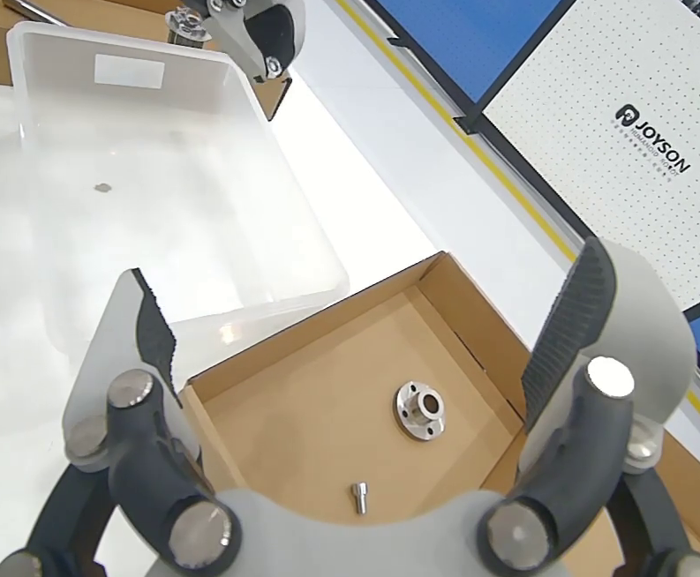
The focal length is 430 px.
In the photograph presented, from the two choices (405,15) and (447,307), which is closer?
(447,307)

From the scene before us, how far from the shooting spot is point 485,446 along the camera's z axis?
42.3 cm

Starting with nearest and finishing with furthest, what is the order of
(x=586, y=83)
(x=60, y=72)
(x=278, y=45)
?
1. (x=278, y=45)
2. (x=60, y=72)
3. (x=586, y=83)

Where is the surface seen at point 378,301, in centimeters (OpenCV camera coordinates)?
(2.8, 1.4, 43.8)

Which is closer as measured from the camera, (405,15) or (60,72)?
(60,72)

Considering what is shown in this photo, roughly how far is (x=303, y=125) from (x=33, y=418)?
1.478 feet

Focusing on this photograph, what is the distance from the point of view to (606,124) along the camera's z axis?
111.3 cm

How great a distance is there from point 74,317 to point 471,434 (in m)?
0.351

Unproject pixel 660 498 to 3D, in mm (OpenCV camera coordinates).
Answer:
(55, 37, 75)

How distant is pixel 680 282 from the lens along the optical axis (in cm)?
122.5

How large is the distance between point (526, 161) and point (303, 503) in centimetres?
128.5

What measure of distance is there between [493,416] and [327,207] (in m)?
0.294

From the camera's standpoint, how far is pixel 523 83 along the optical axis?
3.946 ft

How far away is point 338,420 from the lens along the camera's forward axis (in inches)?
14.59

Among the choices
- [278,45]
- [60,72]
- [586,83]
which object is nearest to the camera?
[278,45]

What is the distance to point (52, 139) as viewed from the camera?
39.0 cm

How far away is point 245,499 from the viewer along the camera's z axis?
68 millimetres

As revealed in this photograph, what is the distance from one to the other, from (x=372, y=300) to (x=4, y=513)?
11.30 inches

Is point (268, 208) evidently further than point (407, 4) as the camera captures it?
No

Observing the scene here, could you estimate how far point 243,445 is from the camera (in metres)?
0.329

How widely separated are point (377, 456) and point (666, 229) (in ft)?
4.071

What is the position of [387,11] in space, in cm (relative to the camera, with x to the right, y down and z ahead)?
(12.4, -98.7, 137.6)

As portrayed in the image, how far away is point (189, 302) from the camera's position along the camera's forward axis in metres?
0.375
